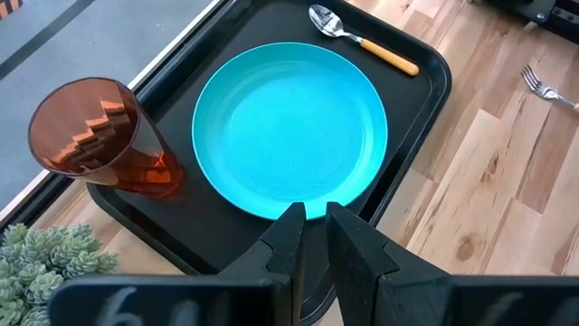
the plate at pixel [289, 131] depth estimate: 410 millimeters.
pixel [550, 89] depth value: 453 millimeters.
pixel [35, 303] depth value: 224 millimeters.
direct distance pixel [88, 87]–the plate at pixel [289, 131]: 236 millimeters.
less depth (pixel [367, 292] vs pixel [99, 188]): Pixel [367, 292].
